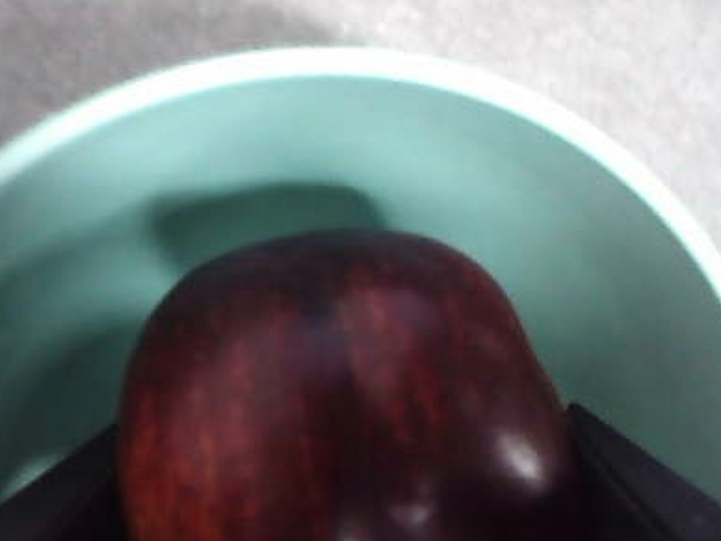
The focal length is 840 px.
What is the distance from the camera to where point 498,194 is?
5.22 inches

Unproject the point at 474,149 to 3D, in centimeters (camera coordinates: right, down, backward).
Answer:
(1.7, -1.8, -12.2)

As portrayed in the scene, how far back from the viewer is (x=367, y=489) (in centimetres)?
9.3

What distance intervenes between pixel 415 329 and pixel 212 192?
4.8 centimetres

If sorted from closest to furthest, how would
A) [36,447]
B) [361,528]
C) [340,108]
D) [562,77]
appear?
[361,528] → [340,108] → [36,447] → [562,77]

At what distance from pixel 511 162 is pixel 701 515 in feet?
0.176

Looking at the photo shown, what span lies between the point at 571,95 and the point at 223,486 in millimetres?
109

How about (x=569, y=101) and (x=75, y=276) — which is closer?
(x=75, y=276)

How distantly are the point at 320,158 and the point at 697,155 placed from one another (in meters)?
0.086

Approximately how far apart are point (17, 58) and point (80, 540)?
0.283 feet

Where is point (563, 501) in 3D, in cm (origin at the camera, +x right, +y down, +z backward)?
(2.4, 2.7, -10.1)

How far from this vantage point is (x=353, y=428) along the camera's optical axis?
0.095 meters

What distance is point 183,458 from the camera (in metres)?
0.097

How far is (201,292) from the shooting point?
0.109m

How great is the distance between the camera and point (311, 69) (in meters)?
0.104

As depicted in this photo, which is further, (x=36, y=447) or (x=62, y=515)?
(x=36, y=447)

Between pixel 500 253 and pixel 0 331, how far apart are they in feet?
0.271

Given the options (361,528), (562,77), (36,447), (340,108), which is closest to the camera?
(361,528)

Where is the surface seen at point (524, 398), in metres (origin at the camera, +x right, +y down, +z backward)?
(0.020, 0.016, -0.105)

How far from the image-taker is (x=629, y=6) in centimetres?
16.9

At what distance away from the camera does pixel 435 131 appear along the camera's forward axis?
0.393 ft

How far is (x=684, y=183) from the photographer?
6.80 inches

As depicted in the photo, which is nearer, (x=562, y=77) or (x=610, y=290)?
(x=610, y=290)
